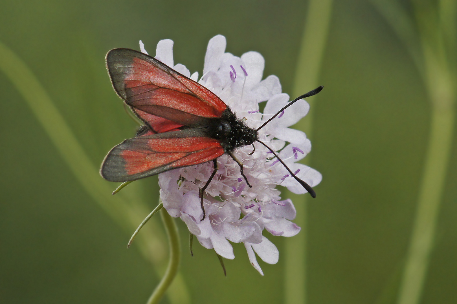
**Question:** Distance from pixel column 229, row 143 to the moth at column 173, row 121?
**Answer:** 0.3 inches

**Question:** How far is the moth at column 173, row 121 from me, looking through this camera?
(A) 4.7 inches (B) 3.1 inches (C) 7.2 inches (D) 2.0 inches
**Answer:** B

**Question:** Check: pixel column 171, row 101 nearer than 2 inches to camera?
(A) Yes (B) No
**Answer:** B

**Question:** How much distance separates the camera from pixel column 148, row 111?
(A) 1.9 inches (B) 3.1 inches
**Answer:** B

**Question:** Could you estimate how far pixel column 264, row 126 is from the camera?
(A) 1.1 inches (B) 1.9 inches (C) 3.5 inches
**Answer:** C

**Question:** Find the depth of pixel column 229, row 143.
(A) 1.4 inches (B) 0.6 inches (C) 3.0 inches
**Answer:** C

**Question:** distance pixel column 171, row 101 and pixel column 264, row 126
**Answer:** 0.6 inches

